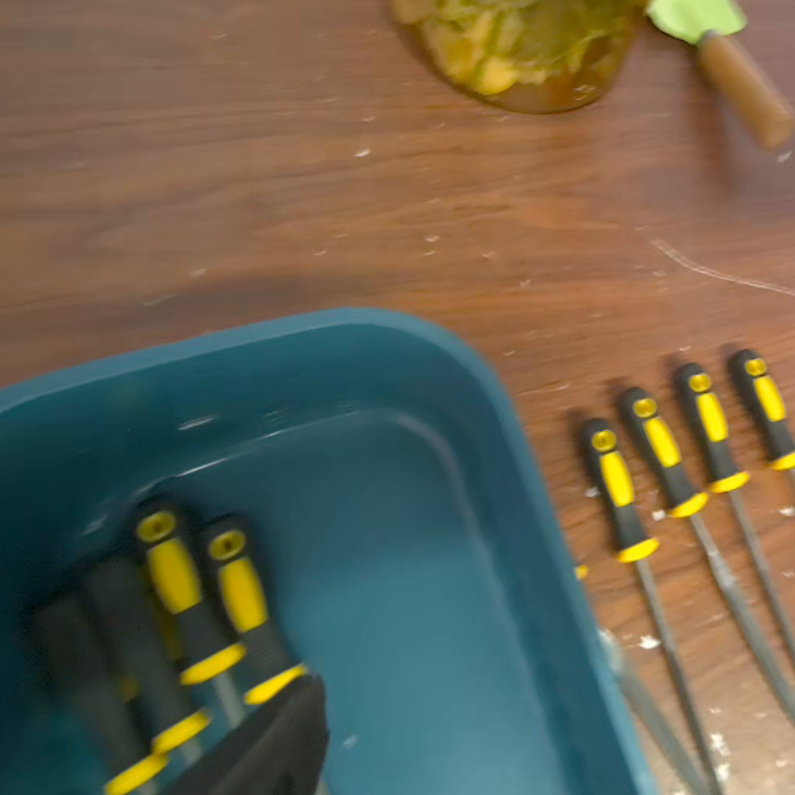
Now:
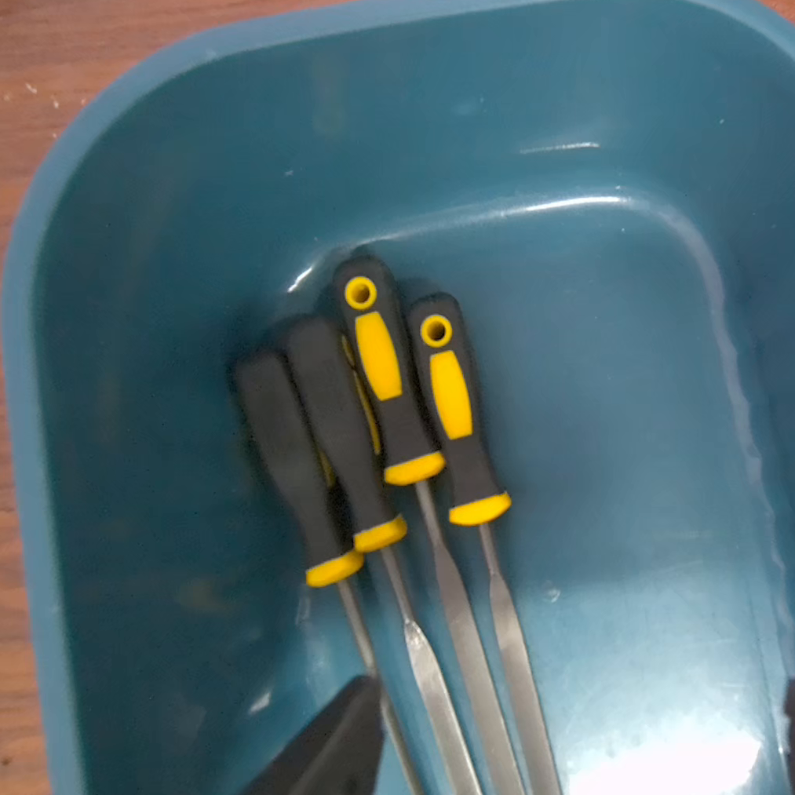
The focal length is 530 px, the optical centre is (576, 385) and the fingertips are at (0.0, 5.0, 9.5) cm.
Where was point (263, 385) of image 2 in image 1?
[61, 624]
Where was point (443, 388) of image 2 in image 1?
[235, 590]
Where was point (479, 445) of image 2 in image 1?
[272, 629]
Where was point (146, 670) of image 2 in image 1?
out of view
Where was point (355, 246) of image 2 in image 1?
[150, 485]
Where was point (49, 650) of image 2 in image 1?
out of view
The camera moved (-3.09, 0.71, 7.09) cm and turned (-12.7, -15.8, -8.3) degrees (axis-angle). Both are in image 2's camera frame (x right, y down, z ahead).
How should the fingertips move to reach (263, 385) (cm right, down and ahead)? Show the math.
In image 1: (61, 624)
Lens distortion: small, but non-square pixels can throw off triangulation
Depth ≈ 13.9 cm
Right of the camera = (x - centre x) * depth / focal length = (263 - 576) * 13.9 / 530 = -8.2 cm
Down from the camera = (y - centre y) * depth / focal length = (385 - 385) * 13.9 / 530 = 0.0 cm
Offset = (right, down, depth) - fingertips = (-8.2, 0.0, 13.9) - (0.0, 5.0, 9.5) = (-8.2, -5.0, 4.4) cm
Would the fingertips close on that exact spot? no
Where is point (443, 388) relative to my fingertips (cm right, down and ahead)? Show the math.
In image 1: (235, 590)
Lens distortion: small
With the camera's turn undone = (235, 590) rotated by (12.7, 15.8, 8.3) degrees = (411, 415)
Shift in x = 411 - 443 = -32 px
Pixels from centre = 411 - 576 = -165 px
Depth = (focal length * move right - pixels from centre * move ahead) / shift = (530 * (-3.09) - (-165) * 7.09) / (-32) = (-1637.7 - (-1169.85)) / (-32) = -467.85 / (-32) = 14.6 cm
Right of the camera = (x - centre x) * depth / focal length = (443 - 576) * 14.6 / 530 = -3.7 cm
Down from the camera = (y - centre y) * depth / focal length = (388 - 385) * 14.6 / 530 = 0.1 cm
Offset = (right, down, depth) - fingertips = (-3.7, 0.1, 14.6) - (0.0, 5.0, 9.5) = (-3.7, -4.9, 5.1) cm
Would the fingertips close on that exact spot? no
